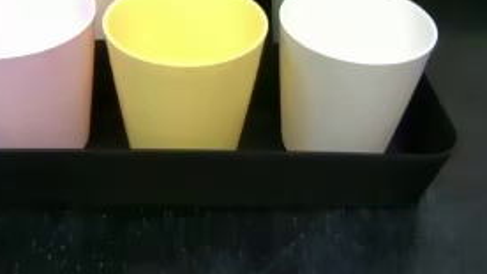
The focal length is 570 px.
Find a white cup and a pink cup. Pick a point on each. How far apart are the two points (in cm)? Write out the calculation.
White cup: at (357, 64), depth ≈ 24.5 cm
Pink cup: at (14, 59), depth ≈ 23.8 cm
Difference in the image plane ≈ 14.4 cm
Depth difference = 24.5 − 23.8 = 0.7 cm
Total distance = √(difference in the image plane² + depth difference²) = √(14.4² + 0.7²) = 14.4 cm
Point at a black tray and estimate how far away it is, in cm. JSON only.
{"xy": [180, 172], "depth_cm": 26.6}
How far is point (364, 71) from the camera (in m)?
0.25
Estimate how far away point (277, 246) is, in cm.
27.1
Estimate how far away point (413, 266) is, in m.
0.27
